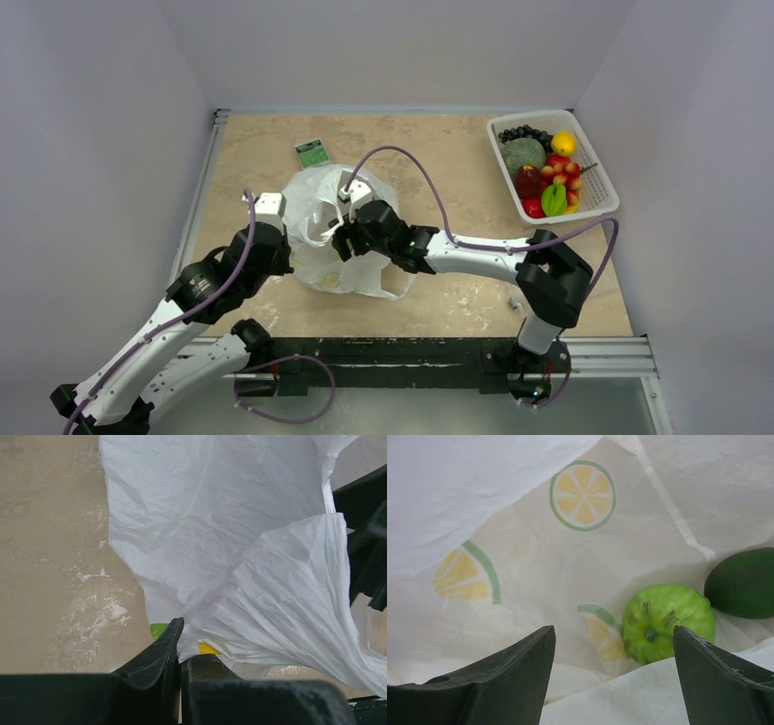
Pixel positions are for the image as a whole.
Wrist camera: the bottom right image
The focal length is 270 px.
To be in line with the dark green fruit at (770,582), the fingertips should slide 4.8 in to the right.
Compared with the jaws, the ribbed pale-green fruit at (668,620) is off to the right.
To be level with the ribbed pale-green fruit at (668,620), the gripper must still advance 1.7 in.
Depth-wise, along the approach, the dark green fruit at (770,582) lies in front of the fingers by 2.4 in.
